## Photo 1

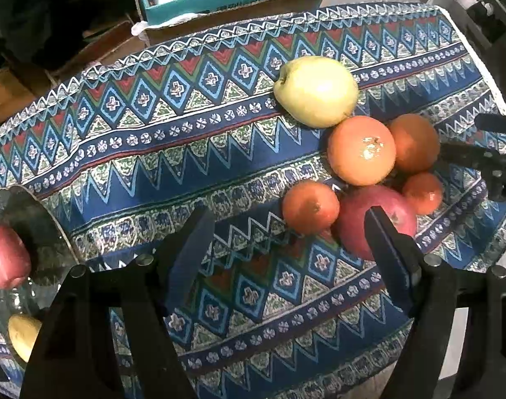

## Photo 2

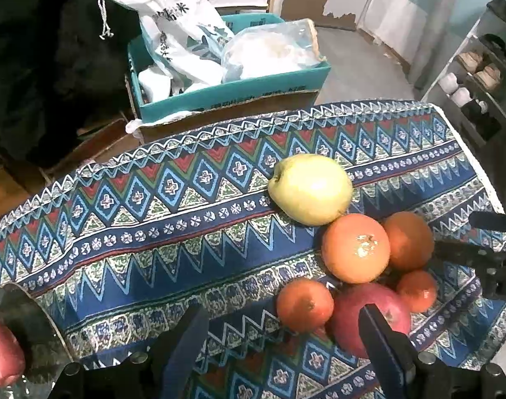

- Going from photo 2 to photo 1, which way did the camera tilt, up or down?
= down
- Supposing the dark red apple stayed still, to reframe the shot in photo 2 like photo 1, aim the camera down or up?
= down
